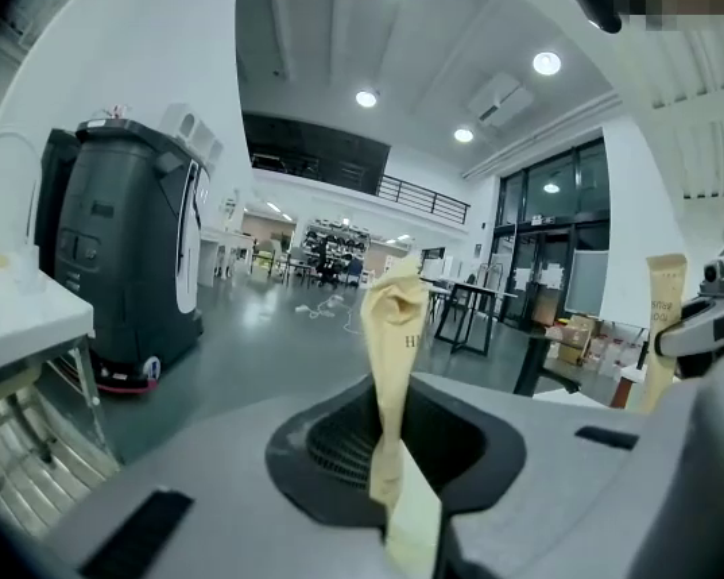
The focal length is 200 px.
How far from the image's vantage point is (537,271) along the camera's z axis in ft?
12.53

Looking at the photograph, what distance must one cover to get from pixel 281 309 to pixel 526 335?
480.9 cm

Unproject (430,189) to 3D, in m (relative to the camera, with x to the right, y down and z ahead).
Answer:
(2.287, -3.386, 6.144)

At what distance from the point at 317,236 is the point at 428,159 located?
14.998 feet

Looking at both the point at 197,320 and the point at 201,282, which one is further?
the point at 201,282

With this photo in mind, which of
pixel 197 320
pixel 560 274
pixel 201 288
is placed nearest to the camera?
pixel 197 320

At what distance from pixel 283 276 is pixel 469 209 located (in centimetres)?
640.1

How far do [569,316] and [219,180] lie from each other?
665.9 centimetres

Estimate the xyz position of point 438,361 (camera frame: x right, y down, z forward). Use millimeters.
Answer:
(709, 684, 1787)

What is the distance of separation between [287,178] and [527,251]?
22.945ft

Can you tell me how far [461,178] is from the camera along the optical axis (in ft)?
19.99

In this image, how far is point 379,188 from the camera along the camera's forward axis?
6068 millimetres

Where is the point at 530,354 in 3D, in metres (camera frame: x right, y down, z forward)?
(0.313, 0.130, 0.303)

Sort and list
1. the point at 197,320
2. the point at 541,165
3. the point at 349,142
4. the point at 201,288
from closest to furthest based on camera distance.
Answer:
the point at 197,320 → the point at 201,288 → the point at 541,165 → the point at 349,142

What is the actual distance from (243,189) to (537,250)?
6765mm

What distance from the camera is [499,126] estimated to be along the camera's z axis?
389.8cm

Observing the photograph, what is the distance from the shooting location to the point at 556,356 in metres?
2.24

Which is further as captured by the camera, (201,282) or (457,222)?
(457,222)

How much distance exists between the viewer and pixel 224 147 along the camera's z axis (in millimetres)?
2302

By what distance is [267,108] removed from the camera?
16.000 feet

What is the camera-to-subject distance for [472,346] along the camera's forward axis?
7.695 feet

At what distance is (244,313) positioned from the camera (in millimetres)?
1948

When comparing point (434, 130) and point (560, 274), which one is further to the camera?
point (434, 130)
